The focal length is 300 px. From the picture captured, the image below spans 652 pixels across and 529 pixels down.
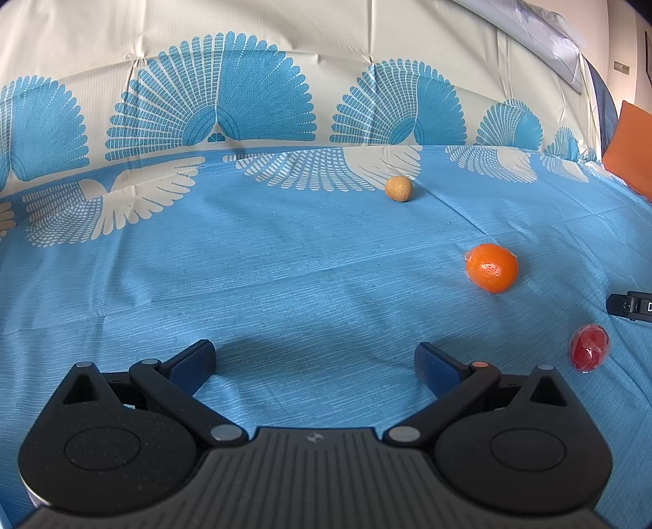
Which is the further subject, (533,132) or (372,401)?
(533,132)

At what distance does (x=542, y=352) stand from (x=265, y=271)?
7.56 inches

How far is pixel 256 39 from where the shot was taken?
0.295 metres

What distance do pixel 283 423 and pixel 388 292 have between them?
0.105 metres

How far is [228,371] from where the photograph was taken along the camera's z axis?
0.459ft

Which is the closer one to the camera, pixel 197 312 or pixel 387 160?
pixel 197 312

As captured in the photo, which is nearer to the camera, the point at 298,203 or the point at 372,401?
the point at 372,401

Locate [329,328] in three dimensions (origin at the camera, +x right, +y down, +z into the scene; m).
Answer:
(0.007, 0.031, 0.164)

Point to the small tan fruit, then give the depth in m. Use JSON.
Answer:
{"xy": [398, 188], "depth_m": 0.282}

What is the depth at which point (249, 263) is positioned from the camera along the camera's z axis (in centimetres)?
20.6

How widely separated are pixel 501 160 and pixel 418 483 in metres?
0.552

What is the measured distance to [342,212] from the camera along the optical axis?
0.266 m

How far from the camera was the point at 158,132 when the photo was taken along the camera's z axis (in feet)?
0.995

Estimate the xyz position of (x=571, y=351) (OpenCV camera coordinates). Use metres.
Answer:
(0.166, 0.052, 0.141)

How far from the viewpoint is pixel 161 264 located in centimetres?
20.3

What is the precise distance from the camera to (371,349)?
153 millimetres

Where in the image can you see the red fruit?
(589, 348)

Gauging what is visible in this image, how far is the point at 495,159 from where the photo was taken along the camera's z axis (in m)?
0.437

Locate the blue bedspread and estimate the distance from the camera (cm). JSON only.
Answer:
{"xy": [285, 277], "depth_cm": 19.6}

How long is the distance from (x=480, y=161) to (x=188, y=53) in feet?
1.498
